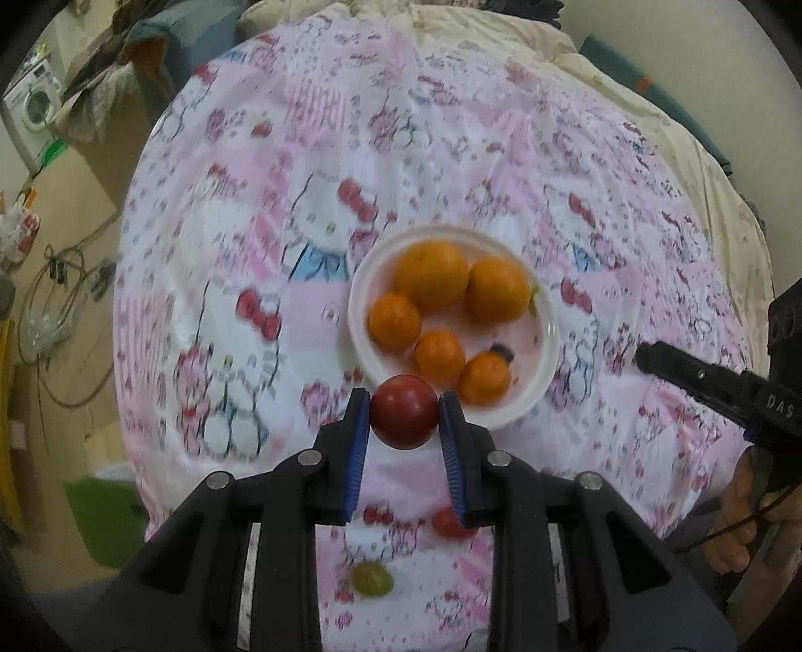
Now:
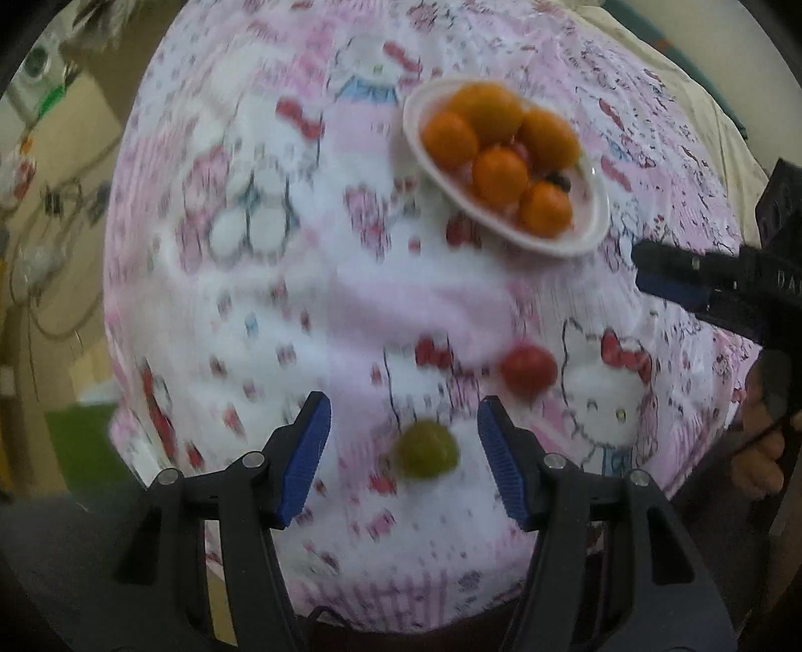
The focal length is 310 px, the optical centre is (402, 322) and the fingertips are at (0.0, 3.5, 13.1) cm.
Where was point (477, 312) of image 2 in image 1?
[414, 481]
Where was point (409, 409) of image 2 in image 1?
[360, 553]
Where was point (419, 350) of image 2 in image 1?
[366, 513]
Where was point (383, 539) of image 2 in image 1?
[346, 628]
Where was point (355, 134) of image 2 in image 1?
[308, 326]
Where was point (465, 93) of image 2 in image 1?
[411, 259]
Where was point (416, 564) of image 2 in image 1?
[369, 643]
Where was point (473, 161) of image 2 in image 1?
[415, 342]
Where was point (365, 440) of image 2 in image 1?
[330, 571]
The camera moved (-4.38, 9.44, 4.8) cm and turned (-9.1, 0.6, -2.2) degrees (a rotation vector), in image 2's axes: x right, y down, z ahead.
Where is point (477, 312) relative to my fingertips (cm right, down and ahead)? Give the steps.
Same point in image 1: (414, 481)
Lens distortion: too large to triangulate
Depth: about 18.9 cm
Right of the camera = (x - centre x) * depth / focal length = (477 - 402) * 18.9 / 310 = 4.6 cm
Down from the camera = (y - centre y) * depth / focal length = (312 - 322) * 18.9 / 310 = -0.6 cm
Offset = (right, down, depth) - fingertips = (4.6, -0.6, 18.9) - (0.0, 3.5, 13.1) = (4.6, -4.1, 5.8) cm
Between the fingers? no
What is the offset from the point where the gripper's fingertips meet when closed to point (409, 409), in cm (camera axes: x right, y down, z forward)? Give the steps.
Same point in image 1: (360, 553)
Lens distortion: too large to triangulate
Depth: about 16.1 cm
Right of the camera: about 0.4 cm
Down from the camera: about 4.7 cm
Offset = (right, down, depth) - fingertips = (0.4, 4.7, 16.1) - (0.0, 3.5, 13.1) = (0.4, 1.2, 3.0) cm
Between the fingers? no
